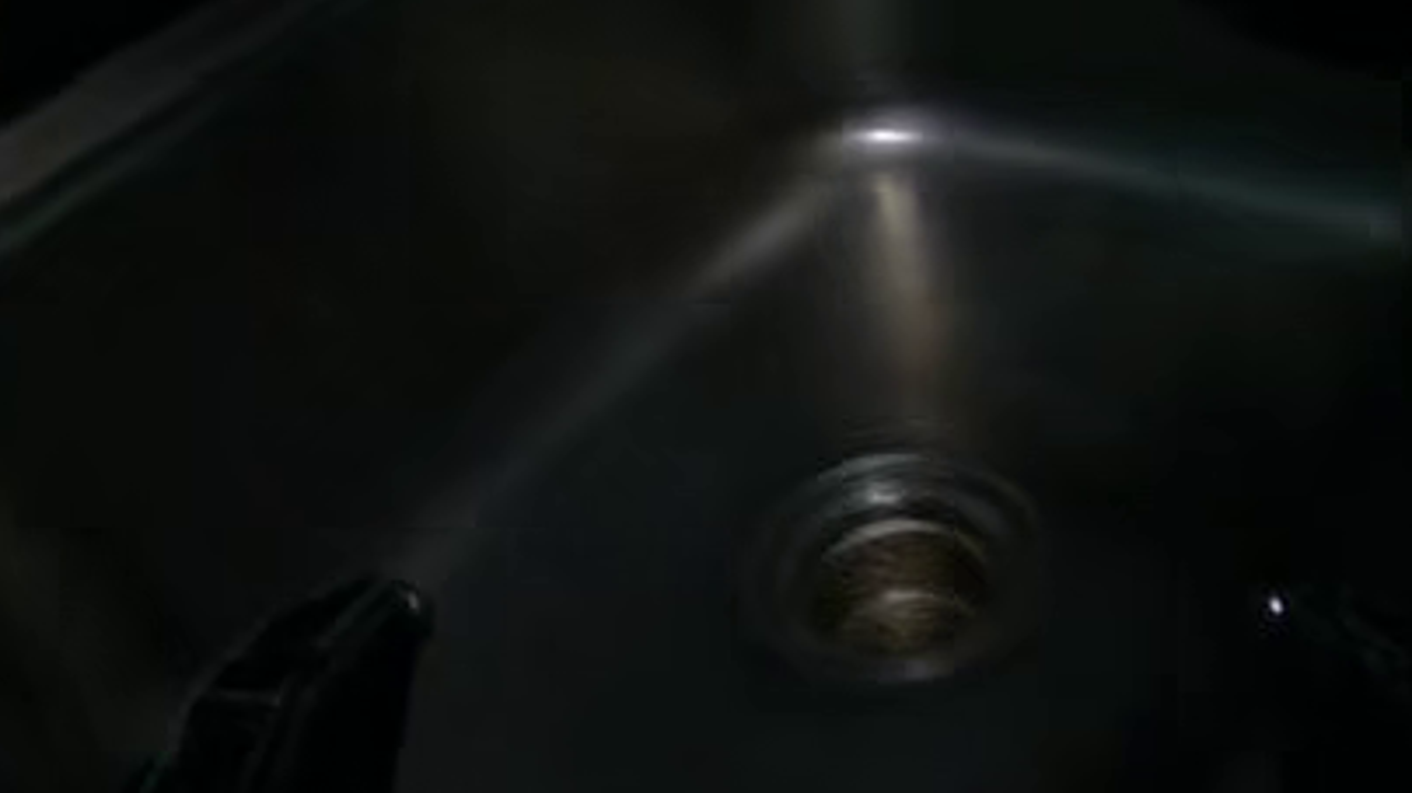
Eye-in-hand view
1. What distance is the drain from the camera at?
~0.521 metres
2. Is the drain more than 0.2 metres in width? True or false?
false
